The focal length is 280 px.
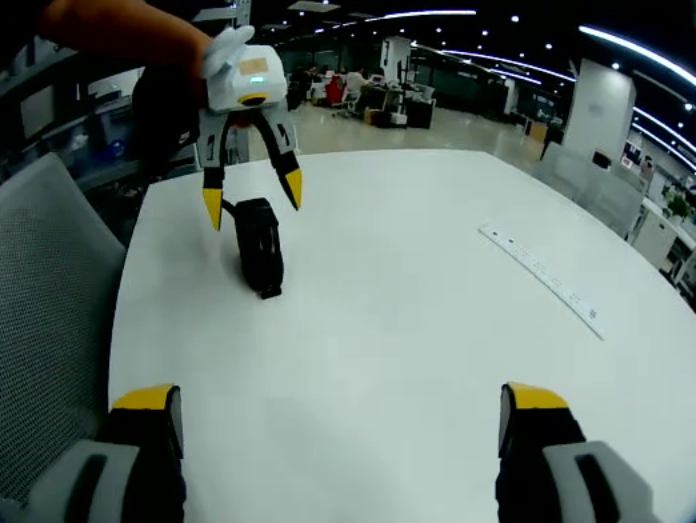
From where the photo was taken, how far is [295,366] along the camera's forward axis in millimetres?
244

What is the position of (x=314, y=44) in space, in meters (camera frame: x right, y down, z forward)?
(-0.735, -4.900, 4.966)

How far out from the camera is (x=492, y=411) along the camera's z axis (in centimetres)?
21.4

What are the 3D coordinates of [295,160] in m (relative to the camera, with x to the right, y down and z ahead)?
(-0.059, -0.112, 0.297)

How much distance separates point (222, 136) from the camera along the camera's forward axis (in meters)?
0.254

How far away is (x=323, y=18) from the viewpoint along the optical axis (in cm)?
454.0

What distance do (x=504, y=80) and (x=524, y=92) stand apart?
0.537 meters

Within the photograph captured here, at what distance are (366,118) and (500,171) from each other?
13.448 ft

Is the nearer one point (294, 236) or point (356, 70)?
point (294, 236)

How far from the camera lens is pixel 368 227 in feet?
1.450

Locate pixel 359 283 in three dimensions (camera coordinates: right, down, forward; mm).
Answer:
(14, 27, 340)

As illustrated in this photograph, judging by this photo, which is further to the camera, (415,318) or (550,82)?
(550,82)

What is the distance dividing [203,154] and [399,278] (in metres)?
0.272

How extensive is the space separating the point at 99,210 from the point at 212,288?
1.353m

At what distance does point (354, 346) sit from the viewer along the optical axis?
0.880 feet

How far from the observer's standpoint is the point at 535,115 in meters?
4.608

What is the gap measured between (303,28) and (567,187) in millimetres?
6583

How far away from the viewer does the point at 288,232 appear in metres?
0.412

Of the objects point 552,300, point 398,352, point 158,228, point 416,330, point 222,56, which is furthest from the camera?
point 158,228

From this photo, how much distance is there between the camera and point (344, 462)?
17.8 centimetres

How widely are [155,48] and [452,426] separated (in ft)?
1.611

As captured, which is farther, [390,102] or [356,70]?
[356,70]

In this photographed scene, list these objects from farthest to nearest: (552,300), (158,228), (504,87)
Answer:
1. (504,87)
2. (158,228)
3. (552,300)
